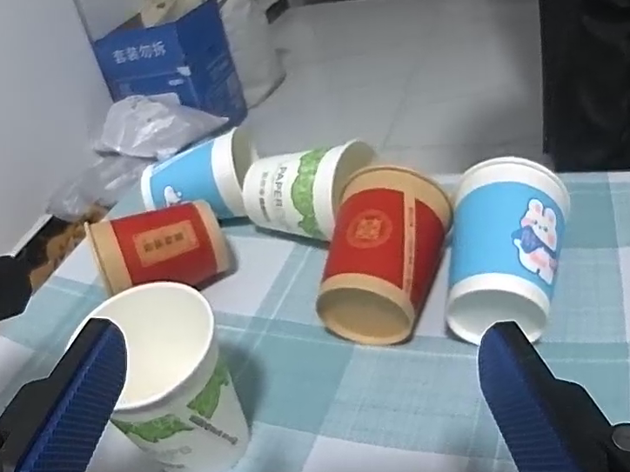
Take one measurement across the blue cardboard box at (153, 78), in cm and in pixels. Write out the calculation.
Actual size ≈ 36.9 cm
Opposite edges: (109, 89), (231, 59)
Size in the image = √((231 - 109)² + (89 - 59)²) = 126 px
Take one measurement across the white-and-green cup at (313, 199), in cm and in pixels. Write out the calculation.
Actual size ≈ 6.0 cm
Opposite edges: (304, 152), (321, 239)
Size in the image = √((321 - 304)² + (239 - 152)²) = 89 px
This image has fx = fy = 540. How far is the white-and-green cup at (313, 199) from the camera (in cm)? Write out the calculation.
Depth = focal length · actual size / size in the image = 540 · 6.0 / 89 = 36.4 cm
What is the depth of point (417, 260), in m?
0.28
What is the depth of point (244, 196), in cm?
39.1
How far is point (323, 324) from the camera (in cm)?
31.7
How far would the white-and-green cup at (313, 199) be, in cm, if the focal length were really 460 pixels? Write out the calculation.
Depth = focal length · actual size / size in the image = 460 · 6.0 / 89 = 31.0 cm
